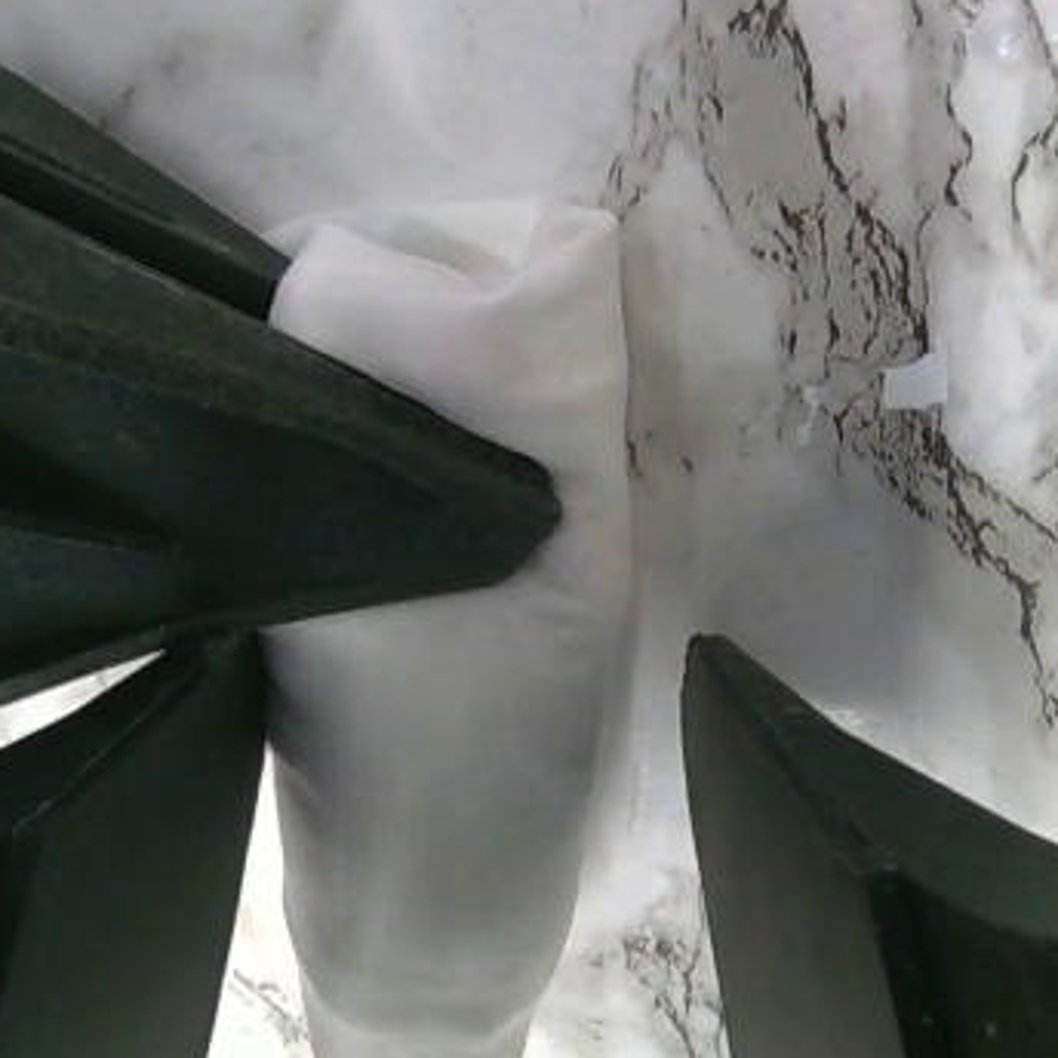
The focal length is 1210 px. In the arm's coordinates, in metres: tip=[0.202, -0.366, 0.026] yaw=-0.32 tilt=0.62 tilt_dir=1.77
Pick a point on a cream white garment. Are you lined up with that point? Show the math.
Cream white garment: at (438, 730)
Where the gripper would land if lowered straight down: (460, 667)
Gap right in the image: about 0.003 m
Gap up in the image: about -0.001 m
Image right, in the arm's axes = (cos(yaw), sin(yaw)) = (cos(-0.32), sin(-0.32)) = (0.949, -0.315)
Image up, in the arm's axes = (-sin(yaw), cos(yaw)) = (0.315, 0.949)
Move = gap right * image right + gap up * image up = 0.003 * (0.949, -0.315) + (-0.001) * (0.315, 0.949) = (0.003, -0.002) m
Goal = tip + move = (0.202, -0.366) + (0.003, -0.002) = (0.205, -0.368) m
Distance to move = sqrt(0.003^2 + (-0.002)^2) = 0.004 m
Lined up (within 0.02 m)? 0.004 < 0.02, so yes
